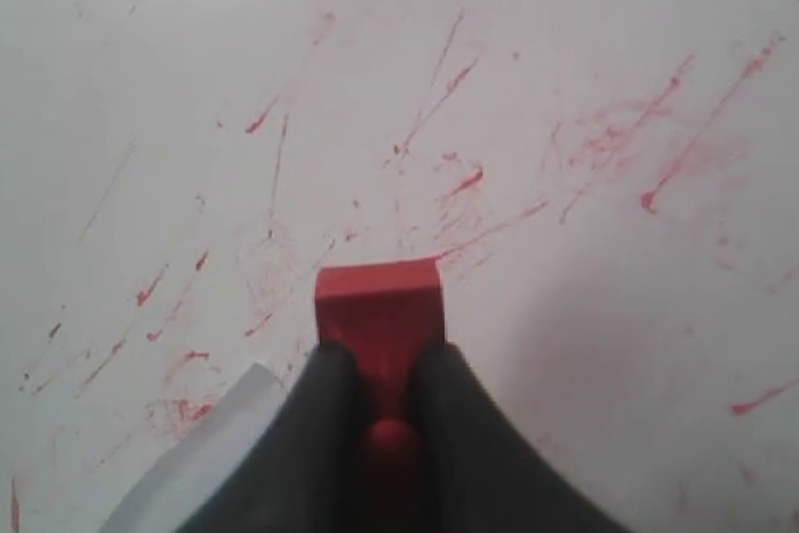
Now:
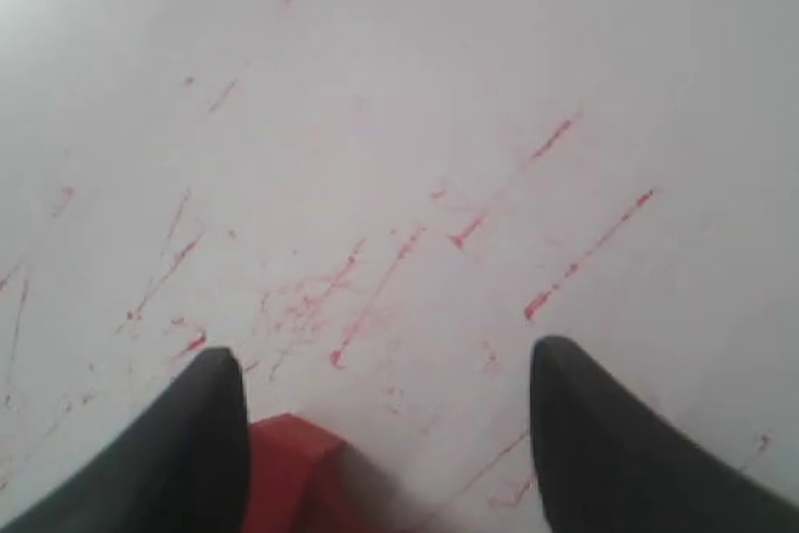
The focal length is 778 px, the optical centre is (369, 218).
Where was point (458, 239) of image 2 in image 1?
out of view
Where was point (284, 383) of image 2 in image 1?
[578, 228]
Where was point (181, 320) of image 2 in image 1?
[453, 155]
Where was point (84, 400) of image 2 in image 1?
[348, 238]
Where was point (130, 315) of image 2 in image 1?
[397, 149]
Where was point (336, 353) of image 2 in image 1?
[648, 195]
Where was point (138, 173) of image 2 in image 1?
out of view
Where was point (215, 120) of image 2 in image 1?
out of view
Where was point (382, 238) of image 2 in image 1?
[720, 52]
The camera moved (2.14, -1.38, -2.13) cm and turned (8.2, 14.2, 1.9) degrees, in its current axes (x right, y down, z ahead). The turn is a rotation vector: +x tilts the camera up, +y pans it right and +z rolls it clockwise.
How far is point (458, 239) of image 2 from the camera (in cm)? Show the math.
Match in image 1: out of view, so can't triangulate
Depth ≈ 16.5 cm
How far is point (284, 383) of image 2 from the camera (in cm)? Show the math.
Match in image 1: (578, 228)
Lens distortion: small
Without the rotation = (578, 228) rotated by (-8.2, -14.2, -1.9) degrees = (383, 335)
Shift in x = 383 − 284 = 99 px
Pixels from centre = 383 − 369 = 14 px
Depth = (focal length × move right − pixels from centre × move ahead) / shift = (778 × 2.14 − 14 × (-2.13)) / 99 = (1664.92 − (-29.82)) / 99 = 1694.74 / 99 = 17.1 cm
